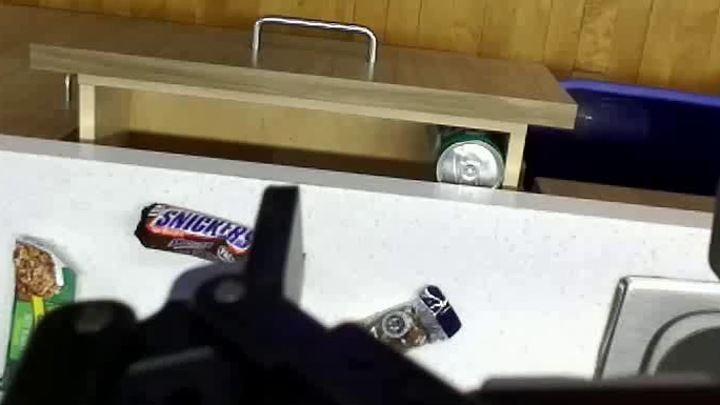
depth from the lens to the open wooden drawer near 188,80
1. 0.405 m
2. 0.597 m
2

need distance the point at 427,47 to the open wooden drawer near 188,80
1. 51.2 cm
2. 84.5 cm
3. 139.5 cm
2

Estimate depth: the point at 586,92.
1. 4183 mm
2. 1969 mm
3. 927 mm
3

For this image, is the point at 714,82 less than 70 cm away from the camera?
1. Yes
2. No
2

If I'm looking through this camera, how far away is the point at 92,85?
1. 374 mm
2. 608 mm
2

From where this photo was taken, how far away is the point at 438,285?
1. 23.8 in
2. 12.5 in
1

